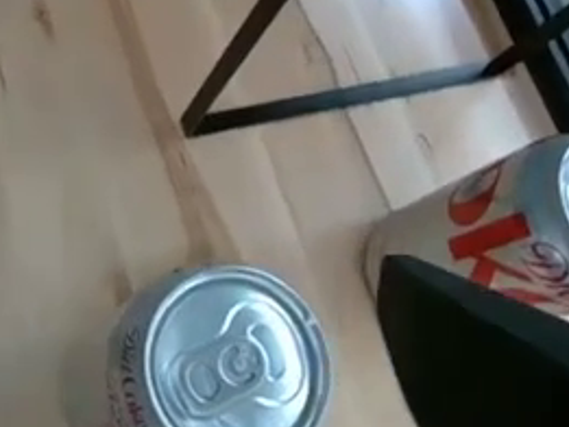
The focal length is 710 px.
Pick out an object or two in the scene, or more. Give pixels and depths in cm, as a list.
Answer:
- silver-topped can (210, 373): 19.2 cm

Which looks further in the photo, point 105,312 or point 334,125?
point 334,125

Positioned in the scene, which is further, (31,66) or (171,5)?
(171,5)

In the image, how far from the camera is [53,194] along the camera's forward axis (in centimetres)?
31.0

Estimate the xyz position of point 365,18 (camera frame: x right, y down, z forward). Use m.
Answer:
(0.044, -0.111, 0.414)

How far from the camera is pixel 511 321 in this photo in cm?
8.9

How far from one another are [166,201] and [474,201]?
132mm

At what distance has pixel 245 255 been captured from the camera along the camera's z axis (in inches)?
13.43

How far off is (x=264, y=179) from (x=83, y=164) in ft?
0.297

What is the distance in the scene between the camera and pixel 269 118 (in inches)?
14.47

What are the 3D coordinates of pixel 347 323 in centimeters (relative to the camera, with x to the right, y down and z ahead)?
(2.8, 5.2, 35.3)

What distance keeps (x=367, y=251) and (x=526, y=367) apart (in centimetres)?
28.1

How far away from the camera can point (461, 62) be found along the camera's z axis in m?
0.433

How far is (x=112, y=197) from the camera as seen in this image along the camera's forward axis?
0.321 meters

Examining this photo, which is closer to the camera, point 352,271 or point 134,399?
point 134,399

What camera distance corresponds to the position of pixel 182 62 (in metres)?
0.357

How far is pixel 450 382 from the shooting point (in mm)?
96

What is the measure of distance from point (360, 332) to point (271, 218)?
0.067 meters
